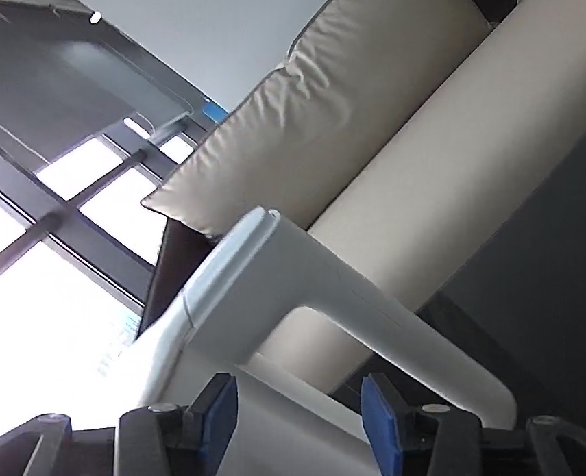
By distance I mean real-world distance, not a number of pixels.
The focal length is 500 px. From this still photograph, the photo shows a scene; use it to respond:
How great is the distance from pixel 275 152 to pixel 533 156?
71.9 centimetres

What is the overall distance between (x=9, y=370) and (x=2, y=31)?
310.5 centimetres

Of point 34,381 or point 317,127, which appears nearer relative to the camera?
point 317,127

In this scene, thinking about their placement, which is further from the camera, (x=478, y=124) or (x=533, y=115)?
(x=478, y=124)

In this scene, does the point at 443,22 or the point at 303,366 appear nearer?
the point at 303,366

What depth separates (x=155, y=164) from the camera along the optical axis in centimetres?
395.7

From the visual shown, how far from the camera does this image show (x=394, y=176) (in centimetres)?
104.1

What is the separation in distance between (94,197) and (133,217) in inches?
13.75

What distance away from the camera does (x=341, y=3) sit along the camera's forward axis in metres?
1.230

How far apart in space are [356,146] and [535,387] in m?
1.000

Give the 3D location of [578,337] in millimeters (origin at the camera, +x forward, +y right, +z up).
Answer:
(319, 205, -68)

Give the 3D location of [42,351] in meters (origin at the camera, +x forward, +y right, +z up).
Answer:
(1.750, -0.968, -0.423)

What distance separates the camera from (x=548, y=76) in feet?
2.373

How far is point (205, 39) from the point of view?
1.548 metres

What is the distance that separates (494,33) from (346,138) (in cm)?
46.5

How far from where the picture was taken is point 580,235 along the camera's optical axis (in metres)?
0.379

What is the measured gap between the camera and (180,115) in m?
5.248

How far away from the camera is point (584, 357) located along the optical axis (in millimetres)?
302

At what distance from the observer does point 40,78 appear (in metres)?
3.183

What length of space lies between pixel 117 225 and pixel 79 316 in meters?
0.860

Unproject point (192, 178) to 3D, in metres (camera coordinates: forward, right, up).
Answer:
(1.339, -0.269, 0.162)

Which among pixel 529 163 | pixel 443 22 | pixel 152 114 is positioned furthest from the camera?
pixel 152 114

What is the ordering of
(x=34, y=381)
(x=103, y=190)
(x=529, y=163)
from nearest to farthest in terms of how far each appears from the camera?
(x=529, y=163) < (x=34, y=381) < (x=103, y=190)
